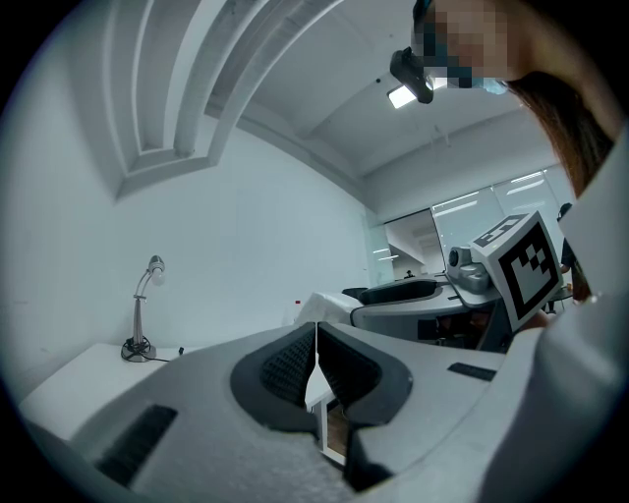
**How long would a straight line from the spot at pixel (286, 154) to the spot at pixel (431, 314) be in centimetres? Roughly is fine. Just the number.**
168

**How long would a straight line from the spot at pixel (244, 208) to the spot at pixel (400, 173) be in centimetres? Roughly is fine. Just the number.**
284

**How long would a straight line from the spot at pixel (373, 189) to the spot at pixel (383, 343) be in centimetres? Roughly is fine. Just the number.**
319

**How far off is the spot at pixel (428, 156) from whoever took this picture in centimetres? Roughly is fine. Just the number.**
208

